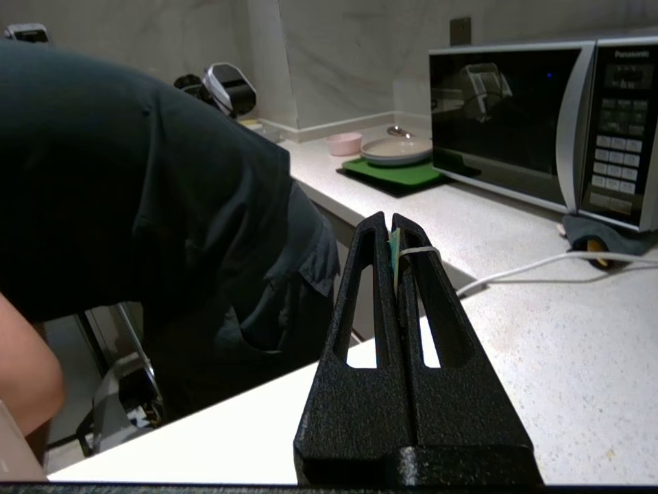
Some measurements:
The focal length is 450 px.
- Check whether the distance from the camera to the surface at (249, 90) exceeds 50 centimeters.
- yes
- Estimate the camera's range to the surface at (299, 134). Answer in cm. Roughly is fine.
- 151 centimeters
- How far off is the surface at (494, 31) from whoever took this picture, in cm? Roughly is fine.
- 114 centimeters
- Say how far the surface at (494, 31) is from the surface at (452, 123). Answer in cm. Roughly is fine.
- 46 centimeters
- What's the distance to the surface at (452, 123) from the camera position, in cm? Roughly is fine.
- 86 centimeters
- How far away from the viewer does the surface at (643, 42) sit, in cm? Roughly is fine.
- 52 centimeters
